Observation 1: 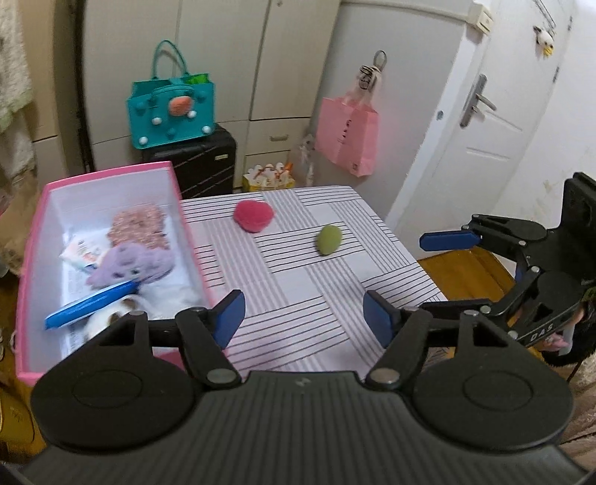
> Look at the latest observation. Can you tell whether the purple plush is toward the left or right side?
Left.
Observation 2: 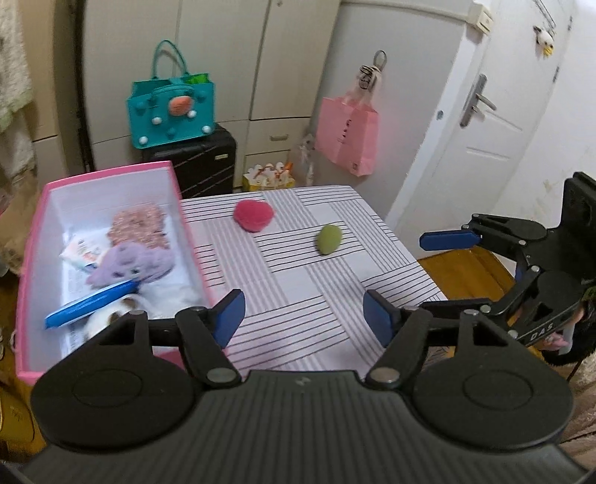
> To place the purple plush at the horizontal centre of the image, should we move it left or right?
Right.
